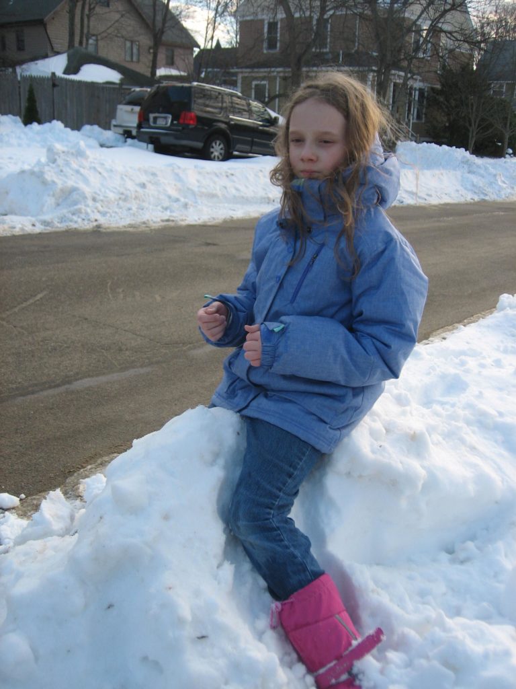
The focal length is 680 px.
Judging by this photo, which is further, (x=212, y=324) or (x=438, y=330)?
(x=438, y=330)

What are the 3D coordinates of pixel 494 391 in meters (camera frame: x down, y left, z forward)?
(0.25, -1.28, 3.70)

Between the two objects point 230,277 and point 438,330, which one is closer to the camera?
point 438,330

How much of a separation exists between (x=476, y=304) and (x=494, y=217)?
9.06m

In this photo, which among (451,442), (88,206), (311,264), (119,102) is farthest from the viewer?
(119,102)

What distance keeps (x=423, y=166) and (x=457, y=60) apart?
9.35 meters

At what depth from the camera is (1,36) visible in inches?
1829

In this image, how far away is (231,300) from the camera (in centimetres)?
268

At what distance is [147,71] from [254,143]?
36043 millimetres

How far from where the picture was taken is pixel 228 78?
4288 cm

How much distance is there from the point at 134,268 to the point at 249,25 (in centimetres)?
3845

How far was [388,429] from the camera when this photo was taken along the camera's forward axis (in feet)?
8.53

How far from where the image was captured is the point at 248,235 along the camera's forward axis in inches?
415

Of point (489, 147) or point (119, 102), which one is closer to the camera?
point (119, 102)

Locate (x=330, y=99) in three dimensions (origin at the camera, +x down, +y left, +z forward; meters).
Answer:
(-0.83, -0.25, 2.32)

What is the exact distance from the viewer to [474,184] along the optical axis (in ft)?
70.8

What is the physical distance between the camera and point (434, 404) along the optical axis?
3426 millimetres

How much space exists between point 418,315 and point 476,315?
4.58 m

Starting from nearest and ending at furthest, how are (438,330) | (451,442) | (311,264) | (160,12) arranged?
(311,264) < (451,442) < (438,330) < (160,12)

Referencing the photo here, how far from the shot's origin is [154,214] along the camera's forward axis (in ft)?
39.0

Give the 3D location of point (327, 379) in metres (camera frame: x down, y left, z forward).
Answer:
(0.11, -0.22, 2.18)

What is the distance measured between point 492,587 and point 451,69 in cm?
3277

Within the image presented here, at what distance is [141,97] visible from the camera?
20.5m
